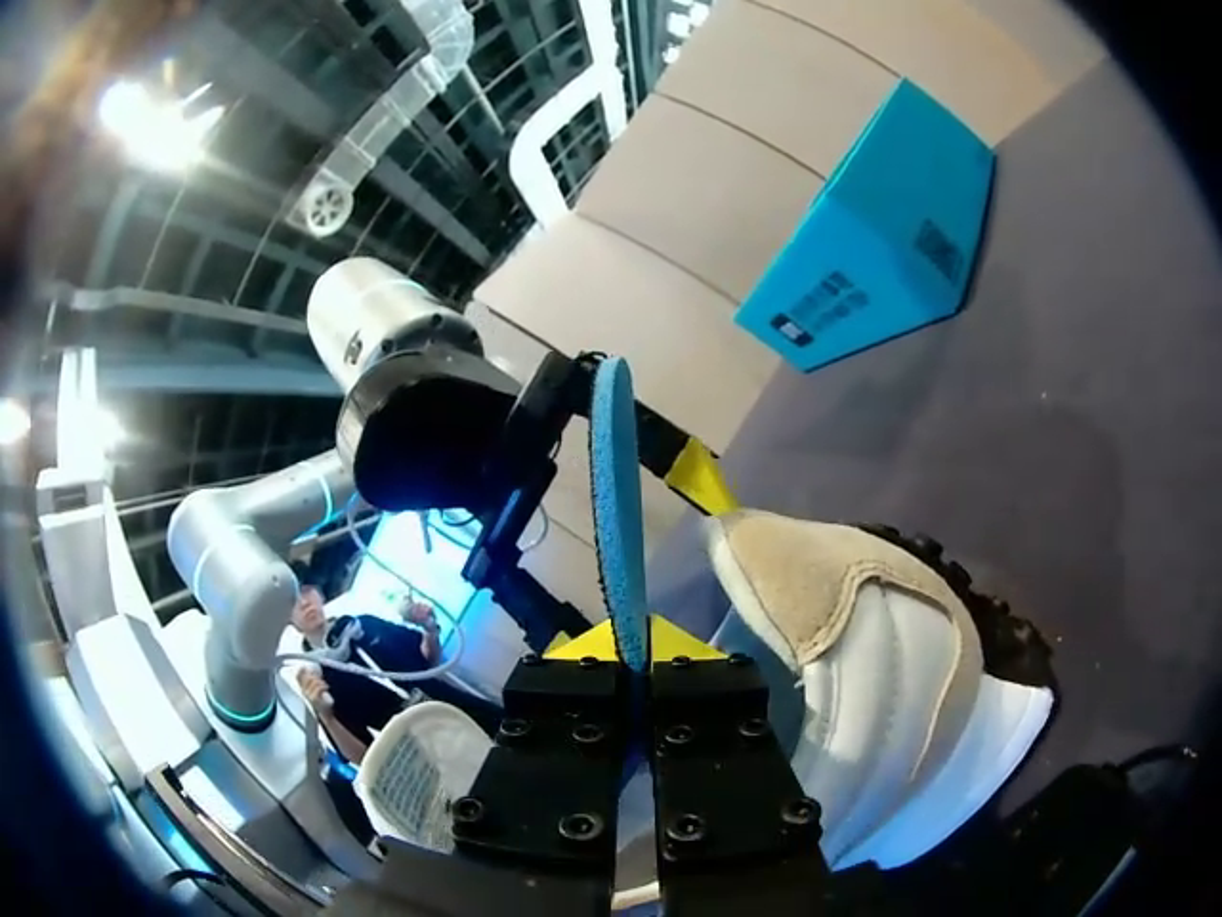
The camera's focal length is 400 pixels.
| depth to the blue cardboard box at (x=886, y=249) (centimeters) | 23.3 |
